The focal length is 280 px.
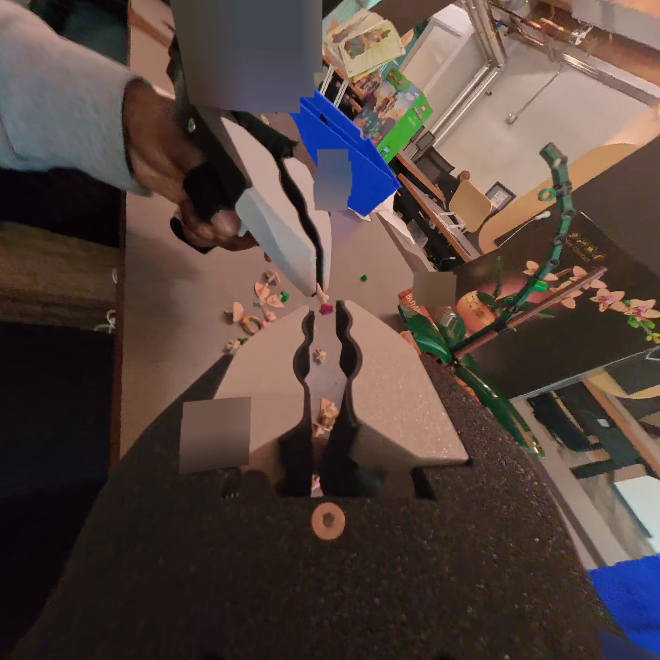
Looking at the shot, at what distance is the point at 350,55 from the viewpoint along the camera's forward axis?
906 mm

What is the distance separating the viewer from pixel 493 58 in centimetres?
447.1

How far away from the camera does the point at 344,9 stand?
3.747 meters

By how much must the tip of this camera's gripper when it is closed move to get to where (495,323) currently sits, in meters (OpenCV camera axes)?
(0.137, 0.006, 0.084)

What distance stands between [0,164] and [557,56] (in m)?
6.451

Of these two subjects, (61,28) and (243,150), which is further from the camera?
(61,28)

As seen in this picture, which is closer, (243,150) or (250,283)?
(243,150)

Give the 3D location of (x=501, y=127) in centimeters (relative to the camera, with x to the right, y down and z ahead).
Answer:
(283.4, -335.8, 458.9)

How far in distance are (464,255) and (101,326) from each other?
1.912 m

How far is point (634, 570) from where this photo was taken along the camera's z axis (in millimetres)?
291

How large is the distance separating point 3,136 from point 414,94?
3.410 feet

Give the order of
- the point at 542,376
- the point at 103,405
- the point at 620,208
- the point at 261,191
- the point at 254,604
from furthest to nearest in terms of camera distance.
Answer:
the point at 620,208 > the point at 542,376 > the point at 103,405 > the point at 261,191 > the point at 254,604

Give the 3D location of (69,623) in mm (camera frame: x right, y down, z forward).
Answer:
(-39, 44, 41)

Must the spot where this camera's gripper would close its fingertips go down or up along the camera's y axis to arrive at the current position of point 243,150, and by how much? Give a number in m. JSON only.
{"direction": "up", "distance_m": 0.075}

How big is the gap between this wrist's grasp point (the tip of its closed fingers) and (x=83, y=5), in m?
0.944

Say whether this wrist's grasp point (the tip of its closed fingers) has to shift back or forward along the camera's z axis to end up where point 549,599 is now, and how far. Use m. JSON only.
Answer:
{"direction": "back", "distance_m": 0.102}

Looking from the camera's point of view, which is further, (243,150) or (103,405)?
(103,405)

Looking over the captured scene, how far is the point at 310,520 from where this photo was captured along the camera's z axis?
5.0 centimetres

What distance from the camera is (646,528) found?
3121mm

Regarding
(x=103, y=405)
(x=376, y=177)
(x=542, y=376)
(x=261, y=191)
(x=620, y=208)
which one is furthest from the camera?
(x=376, y=177)

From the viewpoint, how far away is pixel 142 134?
0.531ft

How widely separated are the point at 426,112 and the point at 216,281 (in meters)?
1.024

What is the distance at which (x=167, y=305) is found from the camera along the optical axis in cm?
20.0

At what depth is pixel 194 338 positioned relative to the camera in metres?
0.199

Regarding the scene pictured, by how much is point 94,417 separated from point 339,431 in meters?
0.220

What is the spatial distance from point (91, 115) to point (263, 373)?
0.195 m

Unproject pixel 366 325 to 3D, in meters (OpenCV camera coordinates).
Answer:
(0.014, -0.002, 0.108)
